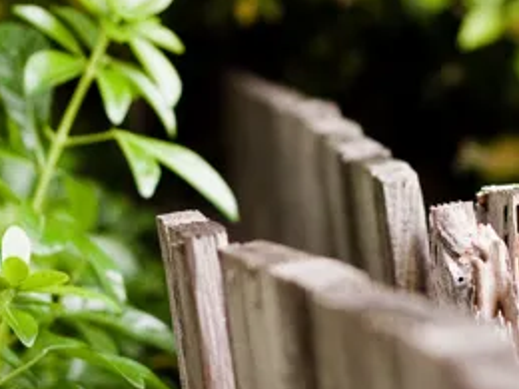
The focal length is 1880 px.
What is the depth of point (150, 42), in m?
1.078
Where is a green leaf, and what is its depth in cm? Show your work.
Position in the image: (12, 80)
Edges: (6, 22), (34, 154)
Apparent size = sqrt((34 - 6)^2 + (154 - 22)^2) = 135 px
Real size: about 8.0 cm
Depth = focal length * real size / apparent size = 1880 * 8.0 / 135 = 111.4 cm
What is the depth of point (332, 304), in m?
0.742
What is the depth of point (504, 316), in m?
0.899
